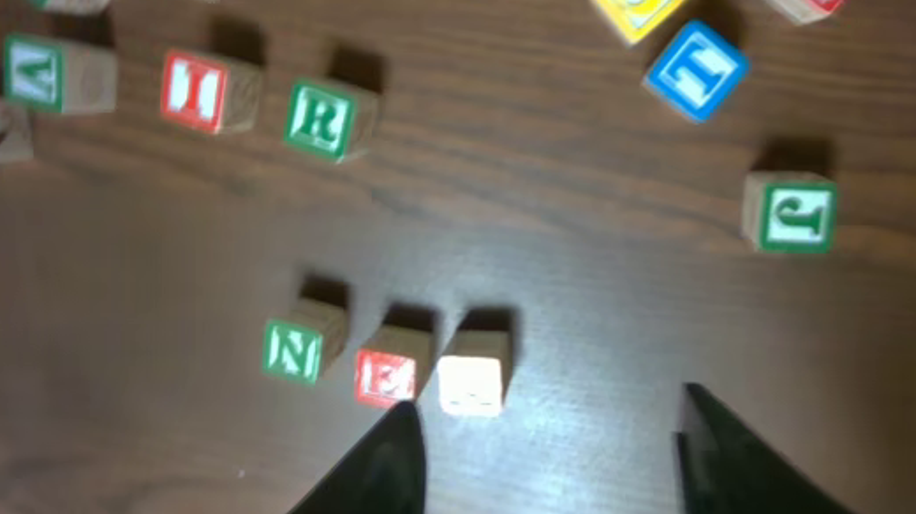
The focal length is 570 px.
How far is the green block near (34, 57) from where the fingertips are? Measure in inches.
about 12.2 inches

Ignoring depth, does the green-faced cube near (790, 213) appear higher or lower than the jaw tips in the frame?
higher

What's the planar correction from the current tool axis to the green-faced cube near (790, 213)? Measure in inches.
right: 4.2 inches and down: 0.9 inches

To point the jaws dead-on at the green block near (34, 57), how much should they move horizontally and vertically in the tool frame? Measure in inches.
left: 9.2 inches and up: 1.4 inches

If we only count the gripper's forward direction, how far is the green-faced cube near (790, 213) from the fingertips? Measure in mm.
about 151 millimetres

